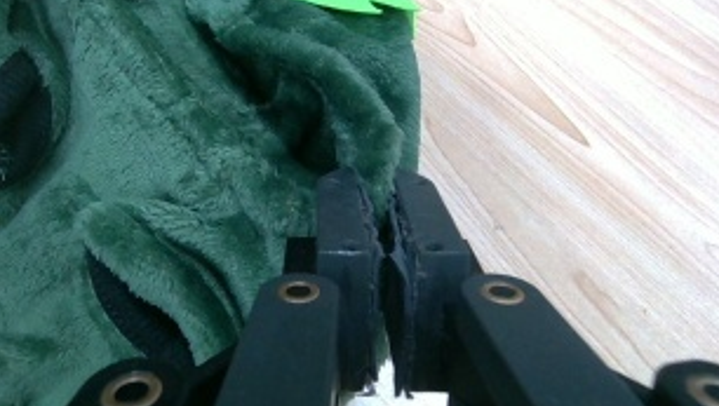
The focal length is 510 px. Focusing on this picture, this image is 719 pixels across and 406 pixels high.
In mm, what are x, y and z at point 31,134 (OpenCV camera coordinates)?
(-93, -19, 138)

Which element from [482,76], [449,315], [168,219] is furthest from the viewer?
[482,76]

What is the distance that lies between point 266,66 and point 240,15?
0.019 meters

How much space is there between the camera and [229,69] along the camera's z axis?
13.5 cm

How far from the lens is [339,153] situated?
111mm

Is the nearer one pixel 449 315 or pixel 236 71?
pixel 449 315

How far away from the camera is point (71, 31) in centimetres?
13.1

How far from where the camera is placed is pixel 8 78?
0.427 ft

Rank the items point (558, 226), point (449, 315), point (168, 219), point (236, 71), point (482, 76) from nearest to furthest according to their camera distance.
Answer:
1. point (449, 315)
2. point (168, 219)
3. point (236, 71)
4. point (558, 226)
5. point (482, 76)

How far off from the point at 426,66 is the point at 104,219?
0.592ft

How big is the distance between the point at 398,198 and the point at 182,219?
0.149 ft

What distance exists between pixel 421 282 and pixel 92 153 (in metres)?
0.094

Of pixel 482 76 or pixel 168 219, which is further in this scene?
pixel 482 76

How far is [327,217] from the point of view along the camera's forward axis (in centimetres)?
8.7

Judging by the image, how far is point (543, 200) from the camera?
0.226 metres

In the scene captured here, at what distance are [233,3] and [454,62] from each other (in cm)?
13.8

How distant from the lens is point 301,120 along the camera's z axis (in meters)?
0.123

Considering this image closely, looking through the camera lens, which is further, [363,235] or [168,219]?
[168,219]

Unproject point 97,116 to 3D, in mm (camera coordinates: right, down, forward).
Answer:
(-67, -22, 126)

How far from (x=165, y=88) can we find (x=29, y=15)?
62mm

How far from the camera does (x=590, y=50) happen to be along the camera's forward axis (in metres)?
0.261

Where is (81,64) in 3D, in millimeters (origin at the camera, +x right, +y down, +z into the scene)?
(-74, -37, 129)

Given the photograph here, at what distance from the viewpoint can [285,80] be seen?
0.121 m
